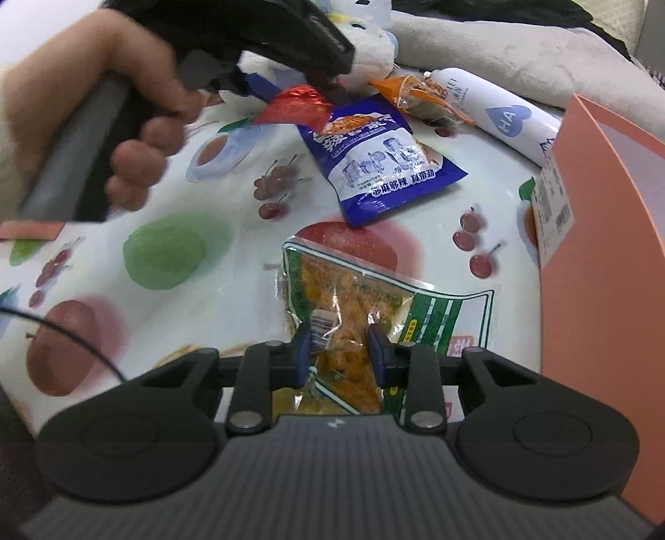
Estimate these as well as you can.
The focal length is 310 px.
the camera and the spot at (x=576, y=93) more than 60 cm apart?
No
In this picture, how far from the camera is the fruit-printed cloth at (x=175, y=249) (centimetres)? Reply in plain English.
22.8 cm from the camera.
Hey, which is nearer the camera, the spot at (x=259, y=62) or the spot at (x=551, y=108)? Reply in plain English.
I'd say the spot at (x=259, y=62).
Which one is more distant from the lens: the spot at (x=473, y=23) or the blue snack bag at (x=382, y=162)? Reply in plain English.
The spot at (x=473, y=23) sits farther back.
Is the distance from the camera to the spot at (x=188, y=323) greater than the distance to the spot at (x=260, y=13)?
Yes
